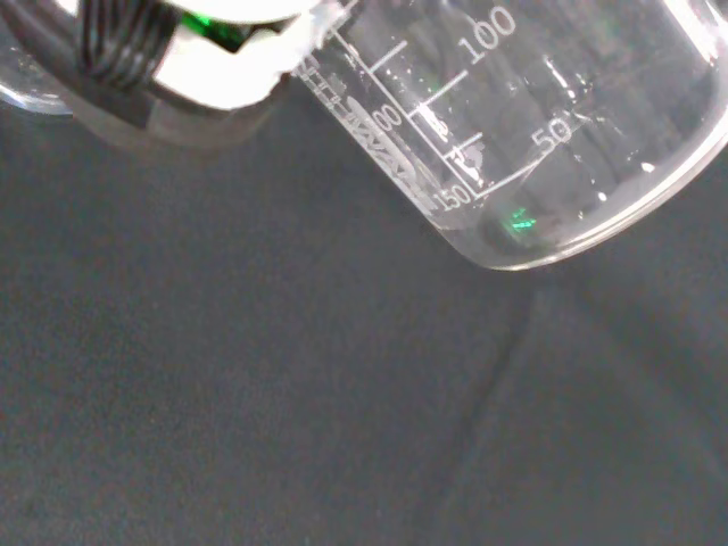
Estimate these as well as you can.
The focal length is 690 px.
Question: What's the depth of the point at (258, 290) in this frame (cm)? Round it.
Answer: Around 27 cm.

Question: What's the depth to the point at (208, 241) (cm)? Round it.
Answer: Depth: 26 cm.

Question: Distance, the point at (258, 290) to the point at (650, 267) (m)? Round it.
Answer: Approximately 0.25 m.

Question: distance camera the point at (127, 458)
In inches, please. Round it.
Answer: About 10 in.

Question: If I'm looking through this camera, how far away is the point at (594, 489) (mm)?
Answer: I'd say 376 mm.

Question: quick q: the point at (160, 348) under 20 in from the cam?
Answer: yes

